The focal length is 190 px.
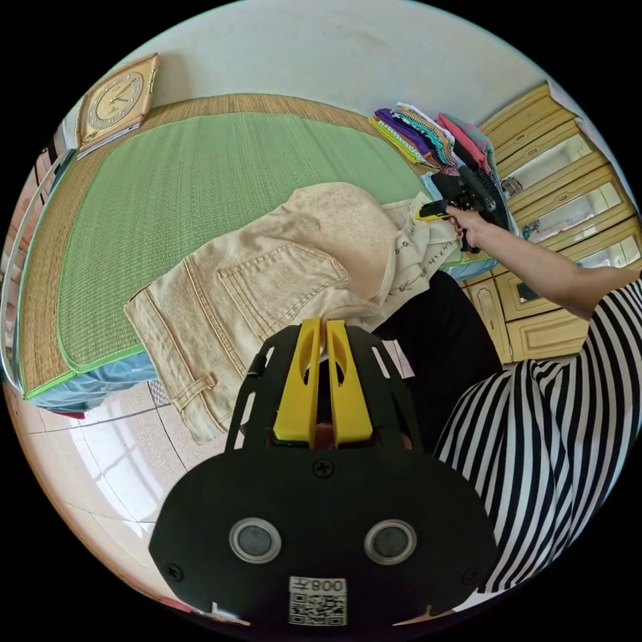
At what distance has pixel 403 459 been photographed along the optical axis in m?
0.048

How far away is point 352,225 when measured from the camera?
392 mm

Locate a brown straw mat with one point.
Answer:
(47, 267)

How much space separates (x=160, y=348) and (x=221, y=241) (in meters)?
0.195

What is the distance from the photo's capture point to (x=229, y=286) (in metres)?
0.262

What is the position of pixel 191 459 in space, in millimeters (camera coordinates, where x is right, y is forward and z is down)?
(-681, 668, 670)

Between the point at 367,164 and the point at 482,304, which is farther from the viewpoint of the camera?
the point at 482,304

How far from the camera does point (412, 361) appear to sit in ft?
1.485

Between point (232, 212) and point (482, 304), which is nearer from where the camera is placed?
point (232, 212)

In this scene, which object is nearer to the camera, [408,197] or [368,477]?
[368,477]

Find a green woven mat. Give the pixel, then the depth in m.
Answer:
(201, 200), 0.276 m

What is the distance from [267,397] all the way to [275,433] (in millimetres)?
16

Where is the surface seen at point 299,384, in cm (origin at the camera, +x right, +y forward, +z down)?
(-1.1, 7.9, 2.4)

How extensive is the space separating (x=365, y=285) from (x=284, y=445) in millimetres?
357

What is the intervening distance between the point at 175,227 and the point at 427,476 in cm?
43.9

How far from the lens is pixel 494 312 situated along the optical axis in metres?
1.243

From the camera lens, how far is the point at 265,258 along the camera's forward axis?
296 millimetres

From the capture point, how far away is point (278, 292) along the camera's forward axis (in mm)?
288

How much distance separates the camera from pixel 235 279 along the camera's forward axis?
0.268 metres
